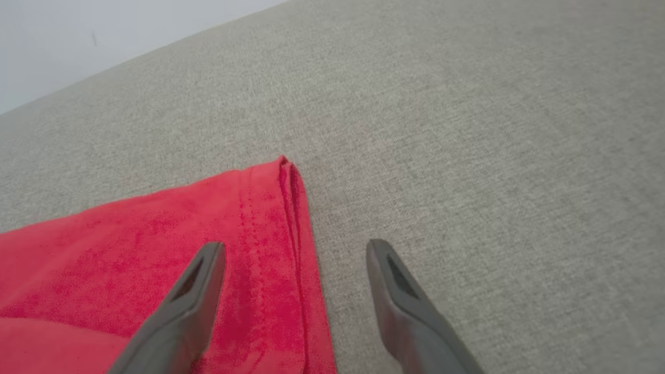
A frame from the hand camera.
Quick one: depth of the spot at pixel (352,321)? (Unit: mm) Leave out the unit.

108

What's the distance from my viewpoint to the spot at pixel (633,114)? (Unit: mm) Leave out the unit.

146

Estimate the distance between the camera and the spot at pixel (541,167). (Unit: mm) Leave out the unit.

134

From where this photo was taken, how far away is the spot at pixel (368,232)? (Unit: mm) Leave out the unit.

126

